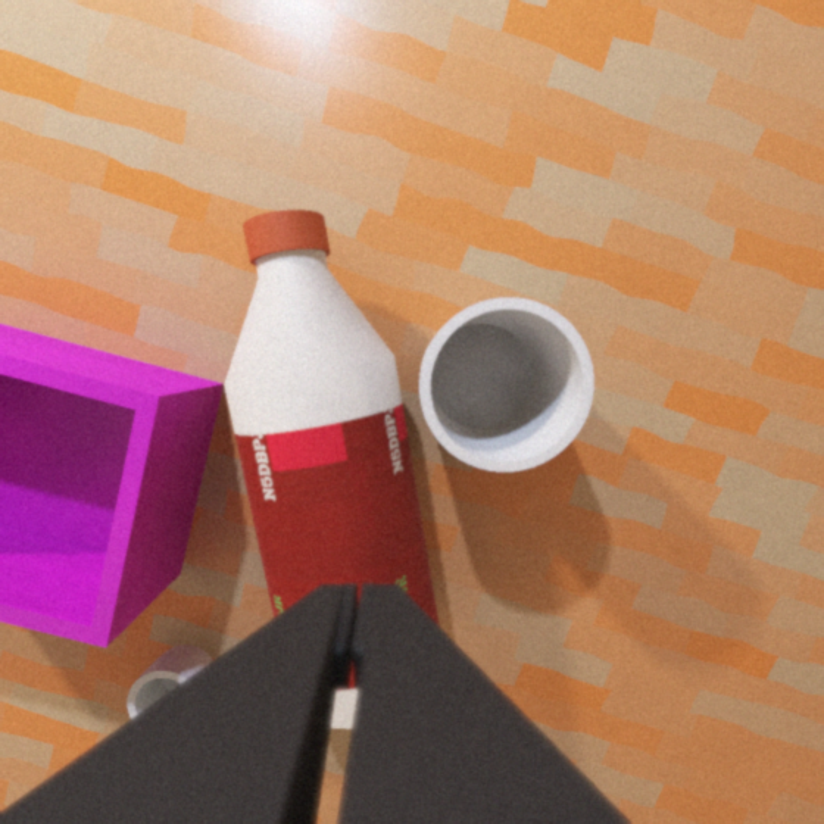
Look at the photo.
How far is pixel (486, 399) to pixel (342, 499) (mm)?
approx. 87 millimetres

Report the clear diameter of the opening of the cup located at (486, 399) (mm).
approx. 50 millimetres

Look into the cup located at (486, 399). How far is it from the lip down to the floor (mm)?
approx. 60 millimetres

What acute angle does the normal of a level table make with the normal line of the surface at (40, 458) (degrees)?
approx. 0°

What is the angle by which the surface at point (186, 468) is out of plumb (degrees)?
approx. 0°

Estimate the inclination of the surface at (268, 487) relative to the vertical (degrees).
approx. 59°

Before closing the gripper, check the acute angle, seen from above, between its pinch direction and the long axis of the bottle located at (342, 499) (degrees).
approx. 81°

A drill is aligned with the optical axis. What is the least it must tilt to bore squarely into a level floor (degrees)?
approx. 7°

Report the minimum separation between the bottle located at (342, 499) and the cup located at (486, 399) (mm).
approx. 8 millimetres

